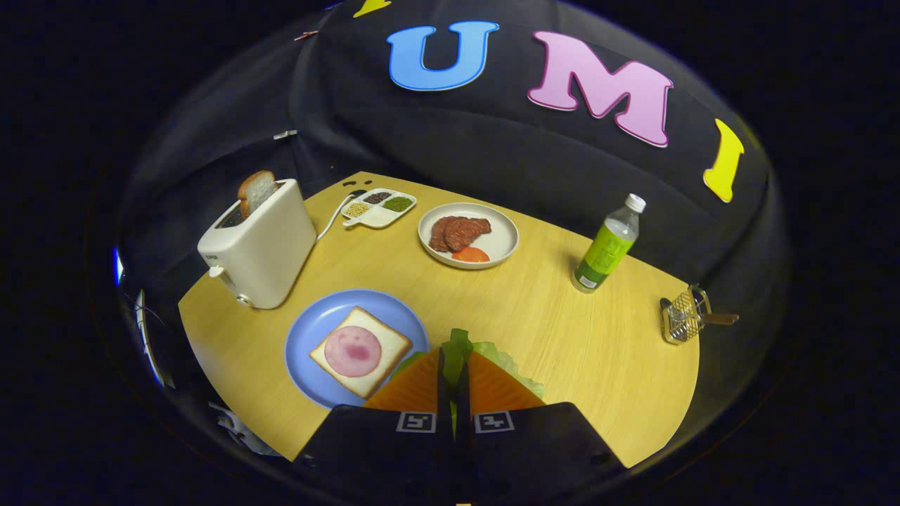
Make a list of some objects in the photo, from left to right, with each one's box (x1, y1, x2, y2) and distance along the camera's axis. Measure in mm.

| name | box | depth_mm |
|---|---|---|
| blue plate | [285, 290, 429, 409] | 290 |
| bread slice | [309, 306, 412, 399] | 265 |
| pink ham slice | [324, 325, 381, 377] | 246 |
| white divided tray | [341, 188, 417, 228] | 496 |
| white round plate | [418, 202, 519, 270] | 462 |
| brown meat patty | [429, 216, 458, 252] | 435 |
| brown meat patty | [444, 218, 485, 252] | 441 |
| orange tomato slice | [451, 247, 490, 262] | 424 |
| green bottle | [572, 194, 645, 293] | 284 |

